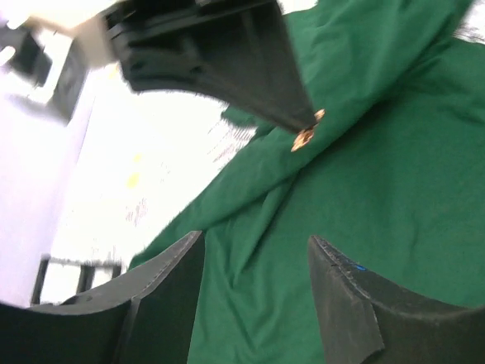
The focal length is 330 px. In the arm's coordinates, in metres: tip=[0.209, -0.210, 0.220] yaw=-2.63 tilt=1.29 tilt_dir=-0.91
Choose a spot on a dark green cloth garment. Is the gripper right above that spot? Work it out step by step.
Dark green cloth garment: at (410, 177)
Where the gripper would land: (354, 286)
Error right in the picture ≈ 0.064 m
Error up in the picture ≈ 0.100 m
Picture right, in the arm's axes = (cos(yaw), sin(yaw)) = (cos(-2.63), sin(-2.63)) = (-0.872, -0.490)
Picture up, in the arm's axes = (-sin(yaw), cos(yaw)) = (0.490, -0.872)
Move = error right × picture right + error up × picture up = 0.064 × (-0.872, -0.490) + 0.100 × (0.490, -0.872) = (-0.007, -0.119) m
Target = tip + move = (0.209, -0.210) + (-0.007, -0.119) = (0.202, -0.329) m
Distance to move = √((-0.007)² + (-0.119)²) = 0.119 m
Lined up (within 0.02 m)? 0.119 ≥ 0.02, so no
